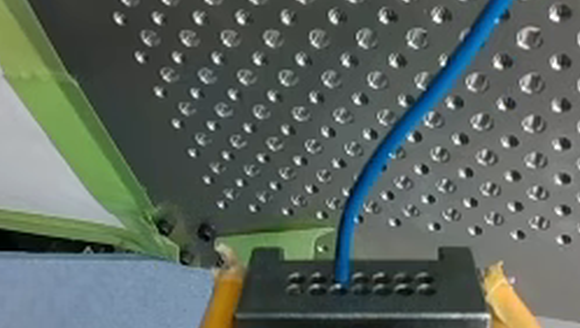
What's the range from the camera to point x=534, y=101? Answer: 10.3 in
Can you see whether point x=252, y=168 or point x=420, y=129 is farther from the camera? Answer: point x=252, y=168
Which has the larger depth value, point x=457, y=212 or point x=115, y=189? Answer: point x=115, y=189
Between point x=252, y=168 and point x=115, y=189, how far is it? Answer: 4.1 in
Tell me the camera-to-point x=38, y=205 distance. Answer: 18.9 in
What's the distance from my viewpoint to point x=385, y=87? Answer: 11.2 in
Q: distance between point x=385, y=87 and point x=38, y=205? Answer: 11.4 in
